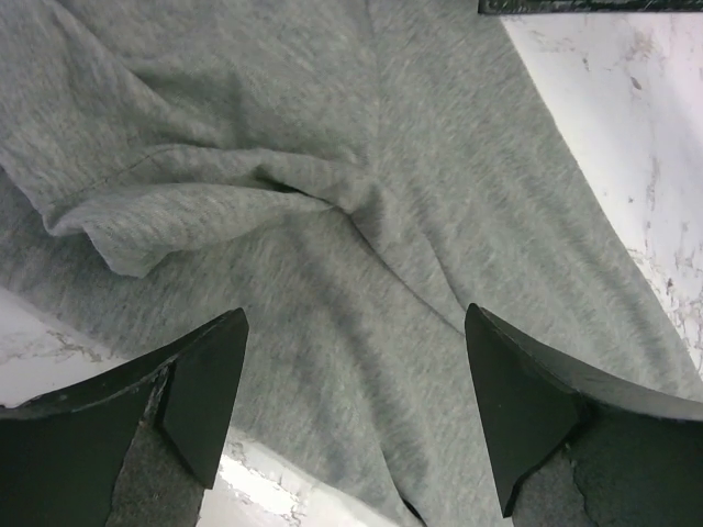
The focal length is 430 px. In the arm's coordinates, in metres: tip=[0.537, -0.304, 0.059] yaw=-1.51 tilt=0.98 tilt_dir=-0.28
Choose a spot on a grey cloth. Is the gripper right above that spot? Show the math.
Grey cloth: pixel (347, 170)
Where the gripper would land: (315, 310)
Gap right in the image ~ 0.010 m
Gap up in the image ~ 0.058 m
Image right, in the arm's axes = (cos(yaw), sin(yaw)) = (cos(-1.51), sin(-1.51)) = (0.061, -0.998)
Image up, in the arm's axes = (-sin(yaw), cos(yaw)) = (0.998, 0.061)
Move = gap right * image right + gap up * image up = 0.010 * (0.061, -0.998) + 0.058 * (0.998, 0.061) = (0.058, -0.006) m
New position = tip + move = (0.537, -0.304) + (0.058, -0.006) = (0.595, -0.310) m
Length of the move = sqrt(0.058**2 + (-0.006)**2) = 0.058 m
Lined up (within 0.02 m)? 0.058 >= 0.02, so no
